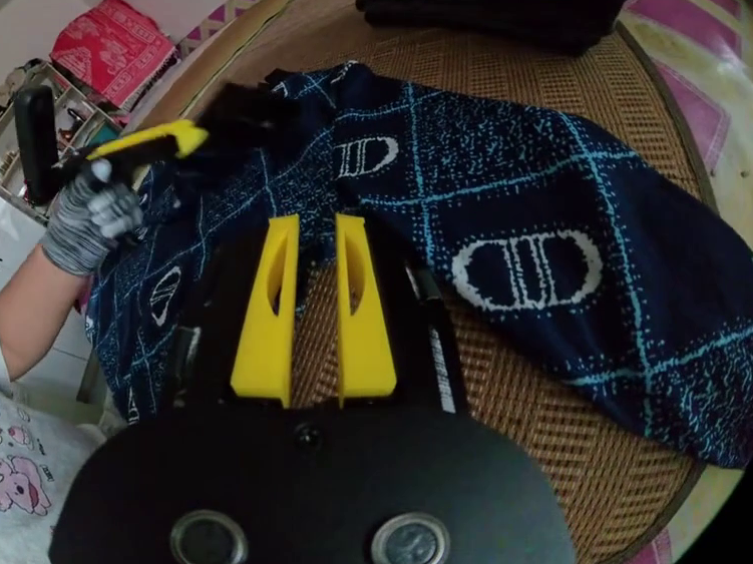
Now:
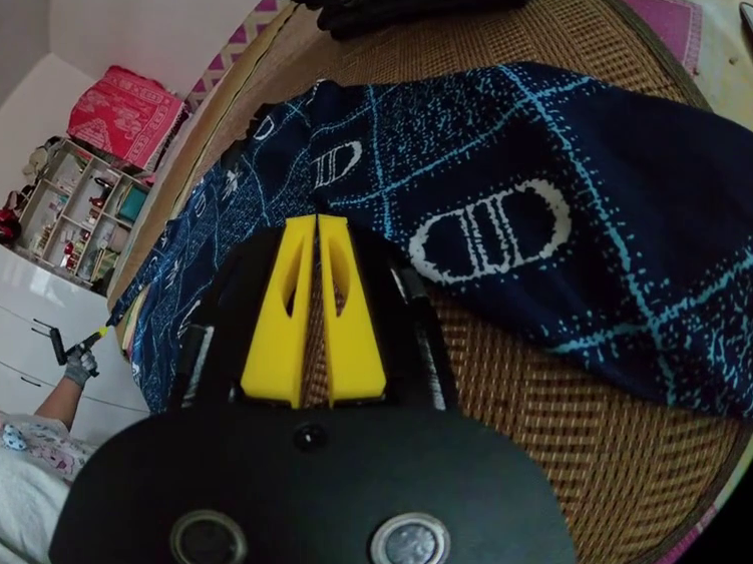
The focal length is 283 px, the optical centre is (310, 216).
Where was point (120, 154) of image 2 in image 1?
[99, 88]
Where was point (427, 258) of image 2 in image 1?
[470, 282]
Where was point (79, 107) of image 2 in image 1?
[67, 32]
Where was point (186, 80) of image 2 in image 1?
[183, 25]
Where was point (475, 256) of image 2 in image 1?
[516, 289]
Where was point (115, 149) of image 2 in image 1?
[95, 82]
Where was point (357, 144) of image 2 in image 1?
[392, 142]
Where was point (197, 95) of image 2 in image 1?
[190, 42]
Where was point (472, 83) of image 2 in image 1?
[531, 120]
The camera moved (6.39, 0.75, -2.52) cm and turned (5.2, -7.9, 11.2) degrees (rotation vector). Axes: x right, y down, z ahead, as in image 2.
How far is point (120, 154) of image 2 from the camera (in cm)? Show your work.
Same point in image 1: (99, 88)
Lens distortion: too large to triangulate
Depth by eye ≈ 299.5 cm
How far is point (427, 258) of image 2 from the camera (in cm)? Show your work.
Same point in image 1: (470, 282)
Lens distortion: too large to triangulate
Depth by eye ≈ 18.3 cm
